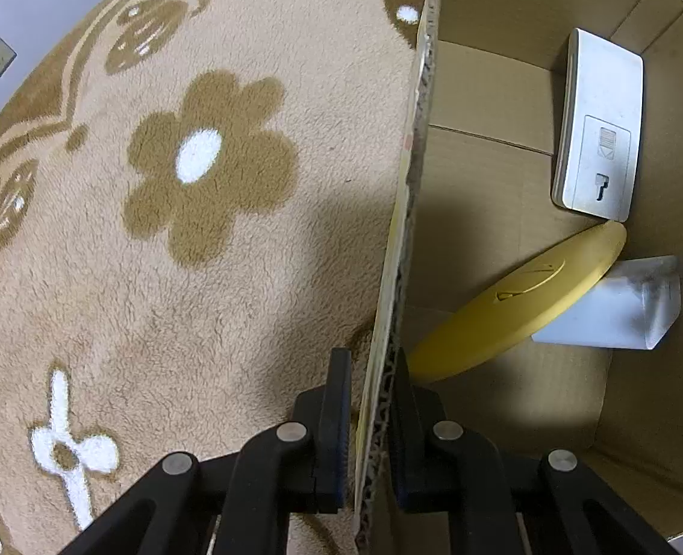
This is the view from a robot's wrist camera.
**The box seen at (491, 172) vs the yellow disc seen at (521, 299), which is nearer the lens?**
The yellow disc

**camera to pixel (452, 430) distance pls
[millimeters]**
77 millimeters

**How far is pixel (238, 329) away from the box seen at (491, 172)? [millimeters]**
156 millimeters

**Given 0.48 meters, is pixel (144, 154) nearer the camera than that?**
Yes

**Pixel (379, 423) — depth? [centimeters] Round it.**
8 centimeters

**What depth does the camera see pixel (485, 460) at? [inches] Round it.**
3 inches

